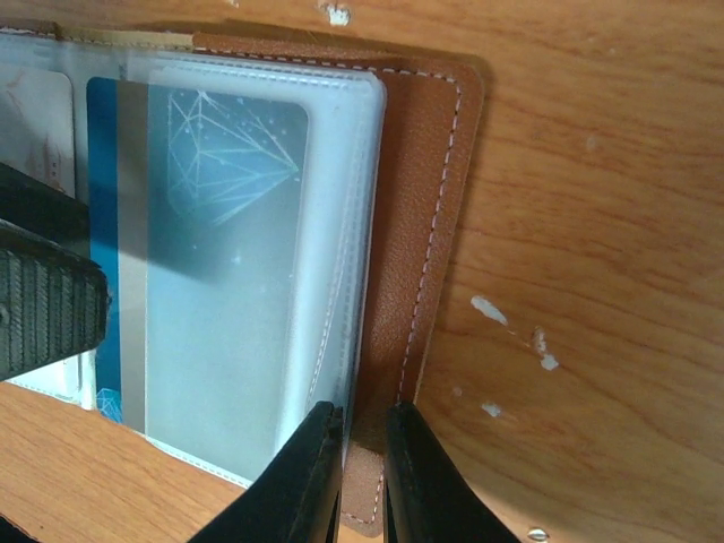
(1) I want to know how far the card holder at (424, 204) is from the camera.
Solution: About 8.2cm.
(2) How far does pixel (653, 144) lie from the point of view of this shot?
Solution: About 7.0cm.
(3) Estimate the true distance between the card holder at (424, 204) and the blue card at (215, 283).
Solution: About 4.7cm.
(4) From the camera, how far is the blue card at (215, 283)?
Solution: About 9.5cm.
